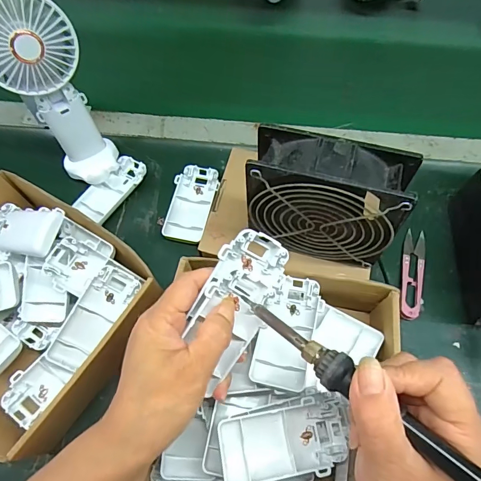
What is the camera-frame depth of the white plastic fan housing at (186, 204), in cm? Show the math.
Edges: (199, 166), (180, 241)
Actual span across the view ≈ 8.9 cm
Apparent span = √((199 - 180)² + (241 - 166)²) = 77 px
Focal length ≈ 380 px
Depth = focal length × actual span / apparent span = 380 × 8.9 / 77 = 43.9 cm
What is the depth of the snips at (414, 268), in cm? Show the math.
Edges: (410, 228), (405, 319)
Actual span across the view ≈ 9.7 cm
Apparent span = √((410 - 405)² + (319 - 228)²) = 91 px
Depth = focal length × actual span / apparent span = 380 × 9.7 / 91 = 40.5 cm
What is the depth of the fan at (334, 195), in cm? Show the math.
Edges: (245, 168), (416, 203)
Actual span across the view ≈ 14.3 cm
Apparent span = √((416 - 245)² + (203 - 168)²) = 175 px
Depth = focal length × actual span / apparent span = 380 × 14.3 / 175 = 31.1 cm
